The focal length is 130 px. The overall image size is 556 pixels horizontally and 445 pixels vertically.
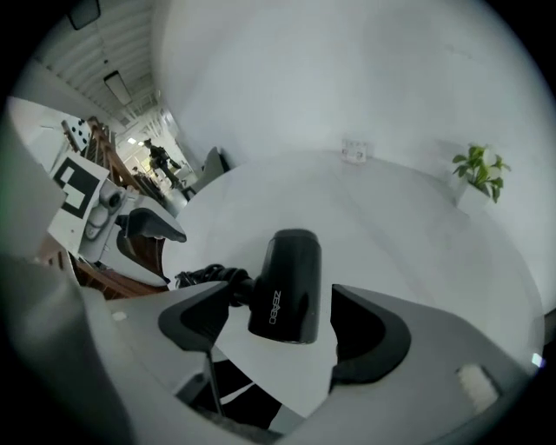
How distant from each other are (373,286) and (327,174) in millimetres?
294

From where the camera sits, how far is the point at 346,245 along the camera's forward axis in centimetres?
21.1

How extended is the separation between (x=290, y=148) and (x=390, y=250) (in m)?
0.535

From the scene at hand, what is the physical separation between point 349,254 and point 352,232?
0.146 feet

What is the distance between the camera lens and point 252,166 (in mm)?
493

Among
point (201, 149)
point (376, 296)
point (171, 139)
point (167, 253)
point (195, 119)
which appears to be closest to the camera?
point (376, 296)

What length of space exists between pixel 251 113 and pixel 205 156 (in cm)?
136.6

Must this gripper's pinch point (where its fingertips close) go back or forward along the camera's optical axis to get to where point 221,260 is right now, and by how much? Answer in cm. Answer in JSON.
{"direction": "forward", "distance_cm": 14.5}

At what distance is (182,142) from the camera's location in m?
1.950

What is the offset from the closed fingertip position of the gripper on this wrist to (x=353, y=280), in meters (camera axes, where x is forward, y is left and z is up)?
(0.066, -0.118, -0.037)

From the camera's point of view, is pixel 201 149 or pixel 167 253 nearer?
pixel 167 253

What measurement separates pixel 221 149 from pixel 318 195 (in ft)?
3.711

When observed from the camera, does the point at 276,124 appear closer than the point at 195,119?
Yes

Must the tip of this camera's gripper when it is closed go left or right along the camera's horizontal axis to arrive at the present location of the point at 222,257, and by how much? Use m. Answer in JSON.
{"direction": "left", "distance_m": 0.111}

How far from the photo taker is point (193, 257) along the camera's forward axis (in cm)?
27.0

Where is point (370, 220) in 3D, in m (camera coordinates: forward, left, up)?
(0.225, -0.177, 0.001)

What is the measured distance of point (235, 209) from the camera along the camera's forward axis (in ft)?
1.128

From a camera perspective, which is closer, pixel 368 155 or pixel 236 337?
pixel 236 337

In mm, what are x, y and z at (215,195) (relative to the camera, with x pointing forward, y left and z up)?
(421, 222, 88)

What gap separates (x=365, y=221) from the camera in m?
0.228

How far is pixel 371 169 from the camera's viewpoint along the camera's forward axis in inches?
12.18

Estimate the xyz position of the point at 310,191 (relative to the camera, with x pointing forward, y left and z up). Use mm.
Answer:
(318, -78, 73)

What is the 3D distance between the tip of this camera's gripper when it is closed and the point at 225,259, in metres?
0.179

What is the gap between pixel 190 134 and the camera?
4.503 ft

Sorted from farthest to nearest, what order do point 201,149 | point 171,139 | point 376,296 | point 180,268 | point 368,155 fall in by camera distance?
point 171,139 → point 201,149 → point 368,155 → point 180,268 → point 376,296

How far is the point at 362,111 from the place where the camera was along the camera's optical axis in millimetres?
255

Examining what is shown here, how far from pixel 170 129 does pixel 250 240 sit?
337.9 cm
